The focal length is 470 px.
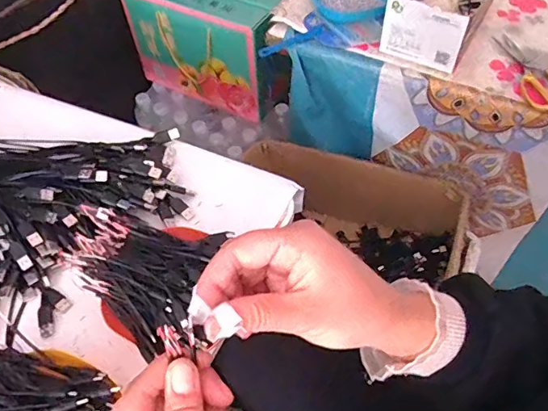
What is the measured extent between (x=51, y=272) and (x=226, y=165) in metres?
0.24

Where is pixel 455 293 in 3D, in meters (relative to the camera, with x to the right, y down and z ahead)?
(0.132, 0.064, 0.327)

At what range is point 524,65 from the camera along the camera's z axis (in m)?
0.70

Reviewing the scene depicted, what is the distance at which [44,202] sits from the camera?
54.8 centimetres

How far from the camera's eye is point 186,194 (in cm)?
59.2

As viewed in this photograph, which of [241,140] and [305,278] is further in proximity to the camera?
[241,140]

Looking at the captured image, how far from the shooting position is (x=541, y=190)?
732 mm

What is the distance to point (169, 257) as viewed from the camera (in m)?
0.47

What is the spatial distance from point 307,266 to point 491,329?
0.479 feet

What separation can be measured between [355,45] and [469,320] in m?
0.54

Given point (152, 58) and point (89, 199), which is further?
point (152, 58)

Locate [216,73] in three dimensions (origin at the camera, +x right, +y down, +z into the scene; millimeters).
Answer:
(-120, -285, 1028)

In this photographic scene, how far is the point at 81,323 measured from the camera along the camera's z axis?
502 mm

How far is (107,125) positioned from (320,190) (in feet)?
1.49

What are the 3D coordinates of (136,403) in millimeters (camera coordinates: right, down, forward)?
(-71, 104, 248)

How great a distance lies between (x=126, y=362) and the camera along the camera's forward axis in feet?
1.56

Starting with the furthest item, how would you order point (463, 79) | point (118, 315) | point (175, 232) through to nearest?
point (463, 79) > point (175, 232) > point (118, 315)

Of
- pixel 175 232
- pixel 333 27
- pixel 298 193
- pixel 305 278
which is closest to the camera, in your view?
pixel 305 278

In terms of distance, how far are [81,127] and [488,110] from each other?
593mm

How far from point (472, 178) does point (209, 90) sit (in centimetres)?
60.8

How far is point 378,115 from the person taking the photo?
778 millimetres

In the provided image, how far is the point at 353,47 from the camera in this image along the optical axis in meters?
0.74

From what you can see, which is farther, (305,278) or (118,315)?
(118,315)
